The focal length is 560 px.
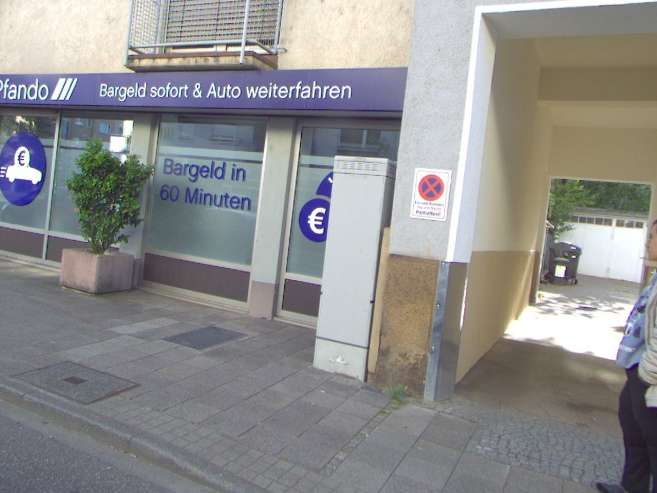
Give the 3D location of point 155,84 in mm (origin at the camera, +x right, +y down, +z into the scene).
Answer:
(-2246, -2020, 7051)

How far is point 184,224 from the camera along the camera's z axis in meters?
8.11

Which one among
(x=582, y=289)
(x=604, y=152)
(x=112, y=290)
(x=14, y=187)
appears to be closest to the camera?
(x=112, y=290)

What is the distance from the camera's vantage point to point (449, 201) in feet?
15.3

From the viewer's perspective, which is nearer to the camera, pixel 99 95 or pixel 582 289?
pixel 99 95

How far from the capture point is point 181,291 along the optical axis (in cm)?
750

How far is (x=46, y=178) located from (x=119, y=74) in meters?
2.11

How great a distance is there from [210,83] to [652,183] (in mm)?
11146

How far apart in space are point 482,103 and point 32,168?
7313 mm

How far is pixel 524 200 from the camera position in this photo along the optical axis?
9.19 meters

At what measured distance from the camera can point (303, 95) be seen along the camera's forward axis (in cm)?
622

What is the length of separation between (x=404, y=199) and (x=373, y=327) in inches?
43.4

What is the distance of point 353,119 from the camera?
6.28m

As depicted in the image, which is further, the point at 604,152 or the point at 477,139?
the point at 604,152

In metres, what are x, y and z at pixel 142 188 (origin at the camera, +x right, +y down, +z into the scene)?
(-2.44, -0.73, 7.17)

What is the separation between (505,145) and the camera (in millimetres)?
6549

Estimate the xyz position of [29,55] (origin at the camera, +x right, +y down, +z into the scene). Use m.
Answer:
(-4.88, -3.00, 8.71)

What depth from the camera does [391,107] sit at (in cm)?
578

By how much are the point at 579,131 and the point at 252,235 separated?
9874mm

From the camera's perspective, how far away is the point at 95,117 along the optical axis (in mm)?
9269

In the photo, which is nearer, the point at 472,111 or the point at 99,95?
the point at 472,111

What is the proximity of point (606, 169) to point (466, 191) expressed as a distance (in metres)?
10.4

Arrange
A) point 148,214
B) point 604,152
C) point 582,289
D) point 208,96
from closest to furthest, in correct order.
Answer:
point 208,96
point 148,214
point 604,152
point 582,289
